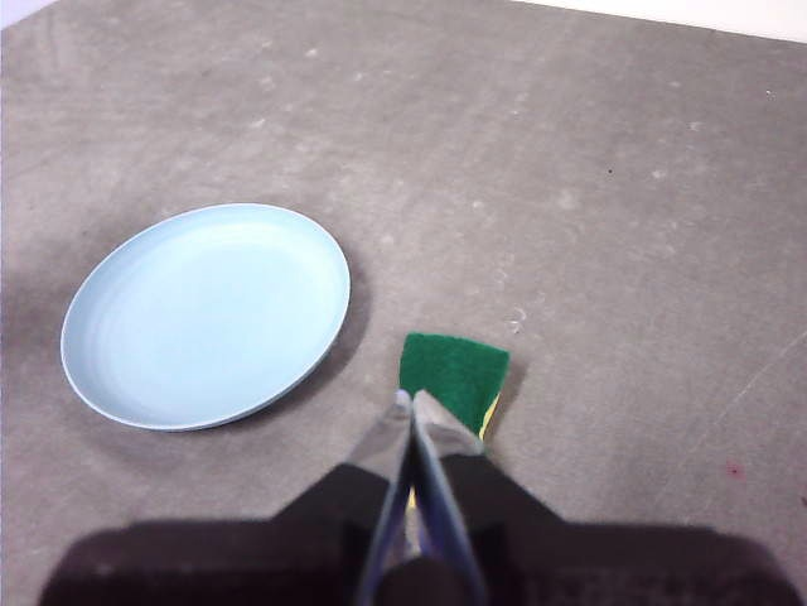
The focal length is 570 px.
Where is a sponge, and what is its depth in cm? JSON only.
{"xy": [463, 371], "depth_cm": 34.5}
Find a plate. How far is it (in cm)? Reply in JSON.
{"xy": [208, 314], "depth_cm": 42.3}
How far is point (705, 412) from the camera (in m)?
0.356
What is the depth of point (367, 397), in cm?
37.8
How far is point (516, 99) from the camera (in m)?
0.585
